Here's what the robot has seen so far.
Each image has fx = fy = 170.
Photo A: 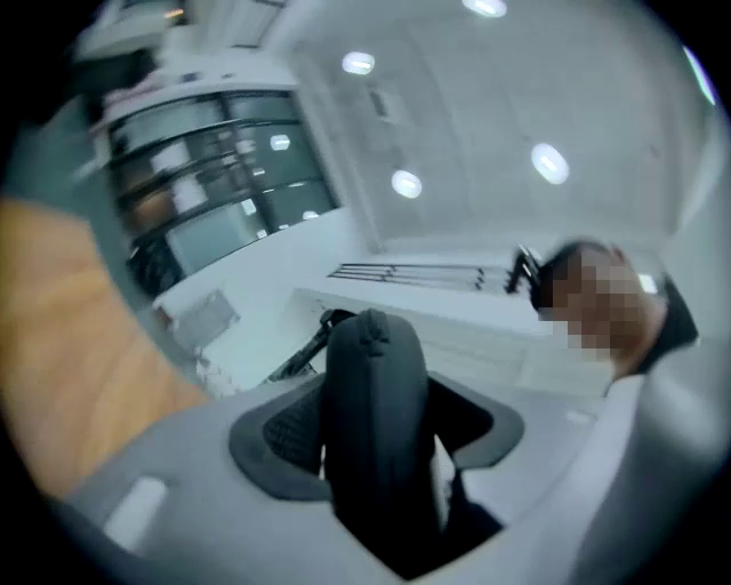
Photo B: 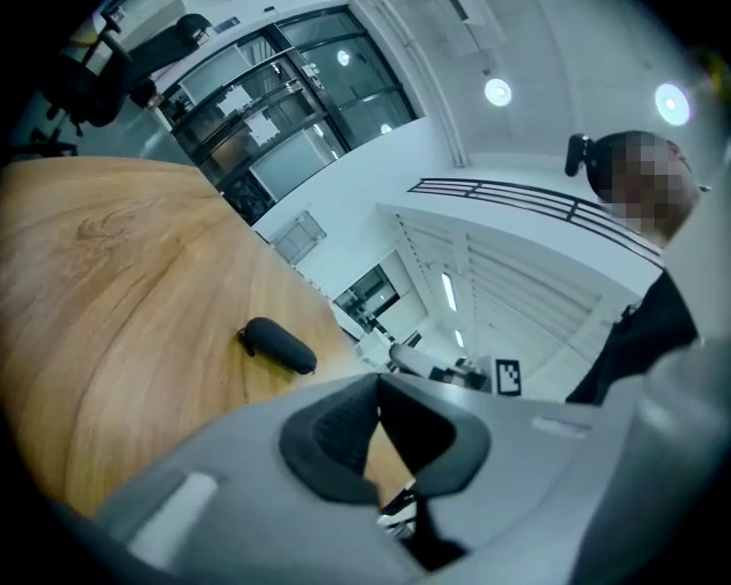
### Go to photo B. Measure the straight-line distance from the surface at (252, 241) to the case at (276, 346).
0.54 m

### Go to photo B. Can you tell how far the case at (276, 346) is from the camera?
0.25 m

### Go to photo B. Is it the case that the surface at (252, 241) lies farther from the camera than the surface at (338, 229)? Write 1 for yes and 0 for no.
0

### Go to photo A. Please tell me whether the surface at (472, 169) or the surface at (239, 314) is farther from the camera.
the surface at (472, 169)

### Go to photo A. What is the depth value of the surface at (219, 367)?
2.09 m

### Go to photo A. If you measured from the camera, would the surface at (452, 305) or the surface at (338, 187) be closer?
the surface at (452, 305)

